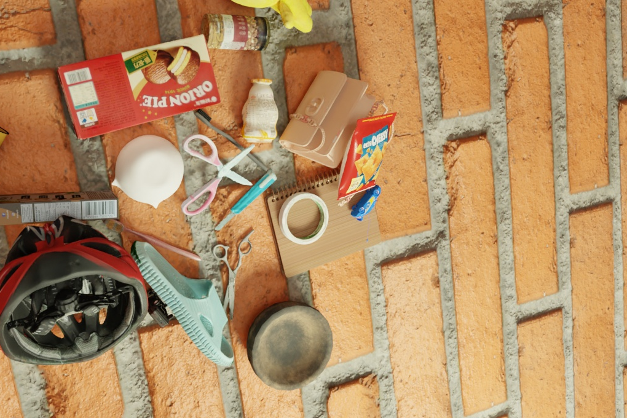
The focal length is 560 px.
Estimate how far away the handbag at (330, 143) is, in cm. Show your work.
Edges: (299, 103), (376, 176)
Real span: about 19.5 cm
Apparent span = sqrt((376 - 299)^2 + (176 - 103)^2) = 106 px
Distance = focal length * real span / apparent span = 560 * 19.5 / 106 = 103.0 cm
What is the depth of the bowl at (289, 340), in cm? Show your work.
Edges: (289, 301), (289, 390)
Real span: about 16.5 cm
Apparent span = 390 - 301 = 89 px
Distance = focal length * real span / apparent span = 560 * 16.5 / 89 = 103.8 cm
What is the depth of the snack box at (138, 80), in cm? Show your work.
Edges: (66, 105), (212, 65)
Real span: about 24.0 cm
Apparent span = sqrt((212 - 66)^2 + (105 - 65)^2) = 151 px
Distance = focal length * real span / apparent span = 560 * 24.0 / 151 = 89.0 cm
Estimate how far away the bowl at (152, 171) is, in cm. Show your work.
Edges: (117, 156), (182, 181)
Real span: about 11.3 cm
Apparent span = sqrt((182 - 117)^2 + (181 - 156)^2) = 70 px
Distance = focal length * real span / apparent span = 560 * 11.3 / 70 = 90.4 cm
